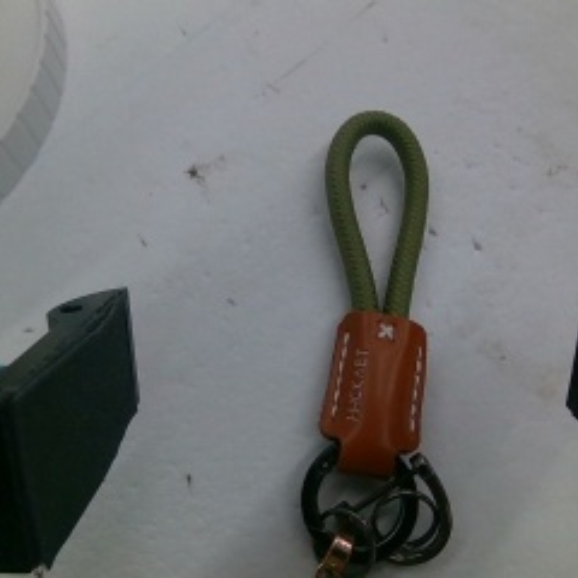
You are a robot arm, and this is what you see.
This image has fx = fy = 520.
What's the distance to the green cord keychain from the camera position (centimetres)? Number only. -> 12.4
